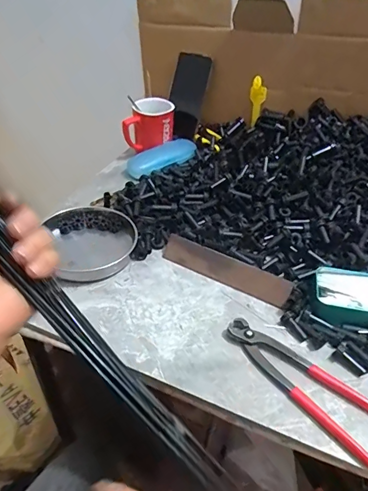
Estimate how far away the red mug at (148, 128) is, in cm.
73.0
